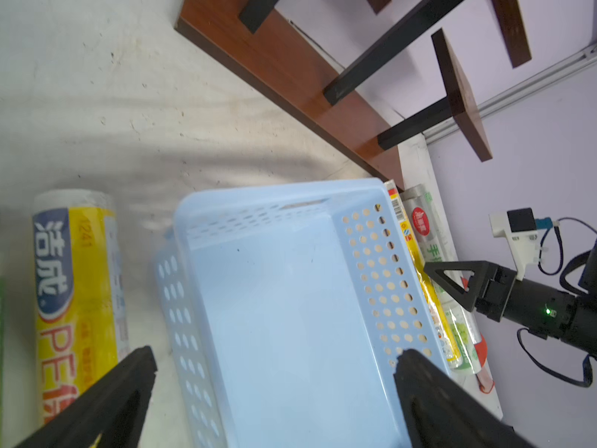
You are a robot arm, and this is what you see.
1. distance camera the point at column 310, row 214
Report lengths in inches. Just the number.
11.6
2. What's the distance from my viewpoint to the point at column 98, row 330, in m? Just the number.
0.124
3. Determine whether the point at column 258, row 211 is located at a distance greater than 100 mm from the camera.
Yes.
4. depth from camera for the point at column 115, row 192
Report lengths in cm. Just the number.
17.8
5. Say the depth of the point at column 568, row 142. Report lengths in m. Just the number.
0.646
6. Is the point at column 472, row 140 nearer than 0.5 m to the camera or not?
Yes.
